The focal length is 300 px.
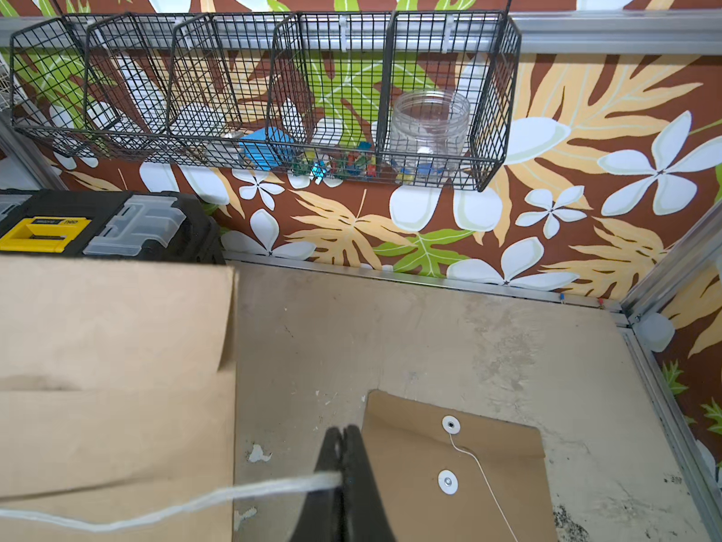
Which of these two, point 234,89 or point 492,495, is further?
point 234,89

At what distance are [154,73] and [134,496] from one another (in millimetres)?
532

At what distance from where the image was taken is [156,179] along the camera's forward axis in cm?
58.3

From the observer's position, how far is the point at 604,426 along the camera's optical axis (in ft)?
1.477

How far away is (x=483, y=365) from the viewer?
50.4 centimetres

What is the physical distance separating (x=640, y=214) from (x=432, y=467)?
466 millimetres

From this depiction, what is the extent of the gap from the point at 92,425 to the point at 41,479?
2.6 centimetres

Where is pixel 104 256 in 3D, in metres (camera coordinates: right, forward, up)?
(-0.355, 0.394, 0.019)

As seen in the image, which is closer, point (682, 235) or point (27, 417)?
point (27, 417)

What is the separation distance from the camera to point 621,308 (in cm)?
60.5

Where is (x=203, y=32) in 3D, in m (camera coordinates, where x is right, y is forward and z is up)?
(-0.197, 0.364, 0.277)

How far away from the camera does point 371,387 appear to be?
0.475 meters

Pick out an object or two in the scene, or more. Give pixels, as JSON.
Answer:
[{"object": "string", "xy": [236, 492]}]

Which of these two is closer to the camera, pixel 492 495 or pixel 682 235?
pixel 492 495

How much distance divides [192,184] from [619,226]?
751 mm

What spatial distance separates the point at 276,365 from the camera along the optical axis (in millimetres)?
494

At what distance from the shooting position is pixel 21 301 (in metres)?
0.106

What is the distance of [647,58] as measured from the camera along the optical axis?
0.360 m
